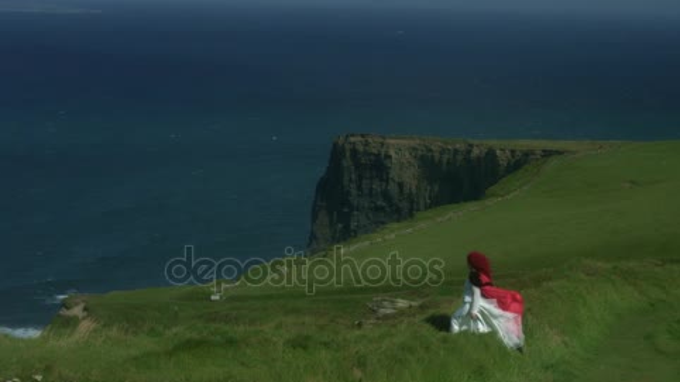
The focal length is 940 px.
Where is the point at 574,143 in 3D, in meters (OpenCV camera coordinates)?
(15.94, -3.26, 64.46)

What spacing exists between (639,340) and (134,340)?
8.05 m

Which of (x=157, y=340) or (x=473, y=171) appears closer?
(x=157, y=340)

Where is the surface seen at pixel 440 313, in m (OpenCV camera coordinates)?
(1.66, 2.02, 15.54)

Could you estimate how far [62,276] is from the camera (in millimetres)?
72188

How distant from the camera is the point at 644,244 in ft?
92.3

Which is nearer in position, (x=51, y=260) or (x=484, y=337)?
(x=484, y=337)

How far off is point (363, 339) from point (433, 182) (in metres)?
60.7

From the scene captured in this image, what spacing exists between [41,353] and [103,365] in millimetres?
1353

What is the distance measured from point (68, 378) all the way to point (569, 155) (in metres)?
47.3

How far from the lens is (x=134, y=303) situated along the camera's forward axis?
27063mm

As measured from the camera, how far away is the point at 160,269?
249 feet

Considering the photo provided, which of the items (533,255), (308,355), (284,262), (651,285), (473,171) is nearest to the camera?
(308,355)

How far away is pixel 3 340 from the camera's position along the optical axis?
14.0 meters

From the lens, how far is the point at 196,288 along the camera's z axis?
103ft

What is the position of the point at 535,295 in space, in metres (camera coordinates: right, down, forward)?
(3.37, 1.80, 16.36)

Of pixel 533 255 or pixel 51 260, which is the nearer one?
pixel 533 255

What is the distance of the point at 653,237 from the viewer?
94.4ft

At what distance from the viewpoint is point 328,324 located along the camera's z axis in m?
17.8

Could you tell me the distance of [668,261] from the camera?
2487cm

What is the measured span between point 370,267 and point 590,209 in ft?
36.2

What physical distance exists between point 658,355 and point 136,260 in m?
66.8

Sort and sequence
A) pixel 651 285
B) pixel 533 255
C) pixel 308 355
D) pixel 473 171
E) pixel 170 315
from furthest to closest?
pixel 473 171 > pixel 533 255 > pixel 170 315 > pixel 651 285 > pixel 308 355
